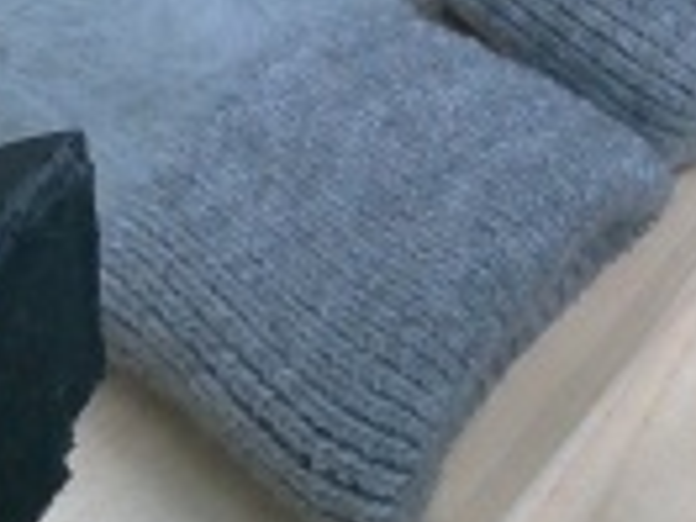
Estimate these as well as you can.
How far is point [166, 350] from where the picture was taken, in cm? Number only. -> 16
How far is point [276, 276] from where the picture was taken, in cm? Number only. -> 16
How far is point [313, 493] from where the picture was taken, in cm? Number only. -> 15
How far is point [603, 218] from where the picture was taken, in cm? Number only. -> 17
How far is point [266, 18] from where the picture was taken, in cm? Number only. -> 20
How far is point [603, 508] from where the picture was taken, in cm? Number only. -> 18
